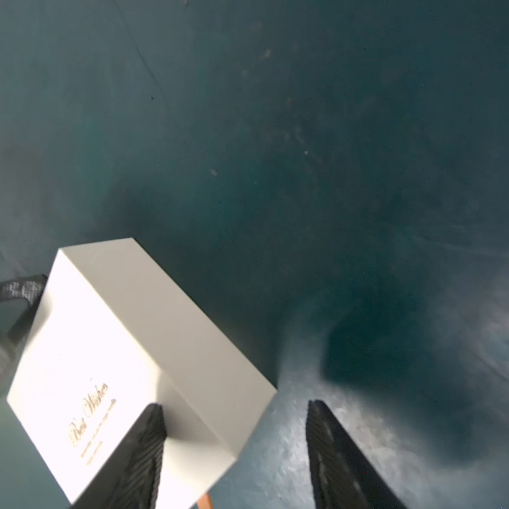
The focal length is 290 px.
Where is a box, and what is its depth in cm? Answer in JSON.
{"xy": [125, 347], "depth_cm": 10.1}
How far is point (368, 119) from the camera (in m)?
0.094
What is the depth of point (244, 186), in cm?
11.7
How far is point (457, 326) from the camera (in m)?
0.090
